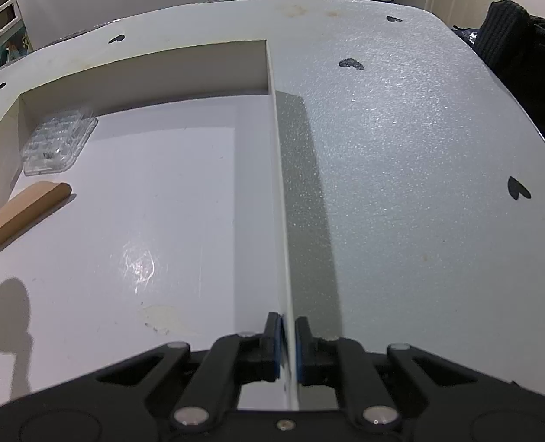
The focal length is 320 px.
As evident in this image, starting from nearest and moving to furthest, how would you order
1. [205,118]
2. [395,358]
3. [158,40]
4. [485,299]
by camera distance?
[395,358], [485,299], [205,118], [158,40]

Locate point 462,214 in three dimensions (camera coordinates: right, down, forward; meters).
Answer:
(0.135, -0.007, 0.203)

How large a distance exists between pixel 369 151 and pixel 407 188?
0.142 feet

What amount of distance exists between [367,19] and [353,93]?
222 millimetres

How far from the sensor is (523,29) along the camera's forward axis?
282mm

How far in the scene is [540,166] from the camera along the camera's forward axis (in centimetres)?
23.2

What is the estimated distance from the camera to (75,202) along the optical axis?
0.220 m

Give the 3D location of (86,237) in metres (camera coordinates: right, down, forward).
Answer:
(-0.132, 0.009, 0.202)

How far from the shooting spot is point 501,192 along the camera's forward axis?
0.214 meters

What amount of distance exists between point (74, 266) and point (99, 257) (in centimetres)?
2.2

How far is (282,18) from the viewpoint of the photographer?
15.30 inches

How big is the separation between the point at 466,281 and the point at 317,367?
145 mm

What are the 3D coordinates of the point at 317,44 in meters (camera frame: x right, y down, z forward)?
(0.050, -0.211, 0.338)

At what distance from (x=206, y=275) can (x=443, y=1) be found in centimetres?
251.1

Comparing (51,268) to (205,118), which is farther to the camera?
(205,118)

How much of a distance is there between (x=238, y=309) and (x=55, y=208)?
0.174 m

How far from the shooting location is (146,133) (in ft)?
0.842

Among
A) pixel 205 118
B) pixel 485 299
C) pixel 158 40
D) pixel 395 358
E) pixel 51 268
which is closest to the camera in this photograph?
pixel 395 358

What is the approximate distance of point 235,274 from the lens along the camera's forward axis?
18.4 centimetres

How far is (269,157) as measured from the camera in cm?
23.3

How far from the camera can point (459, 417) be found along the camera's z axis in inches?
1.84

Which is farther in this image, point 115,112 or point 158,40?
point 158,40
